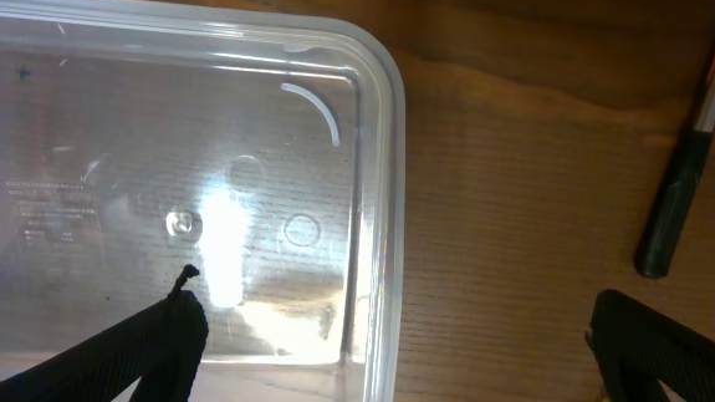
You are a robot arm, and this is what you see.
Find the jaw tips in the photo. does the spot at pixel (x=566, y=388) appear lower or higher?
lower
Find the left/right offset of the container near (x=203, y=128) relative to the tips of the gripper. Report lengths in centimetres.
left by 9.3 centimetres
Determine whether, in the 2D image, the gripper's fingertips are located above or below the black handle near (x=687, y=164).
below
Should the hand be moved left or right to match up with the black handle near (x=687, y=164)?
right
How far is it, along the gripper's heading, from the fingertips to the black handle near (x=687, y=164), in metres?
about 0.120 metres
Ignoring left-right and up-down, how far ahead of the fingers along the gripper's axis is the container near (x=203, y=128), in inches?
about 4.5 inches
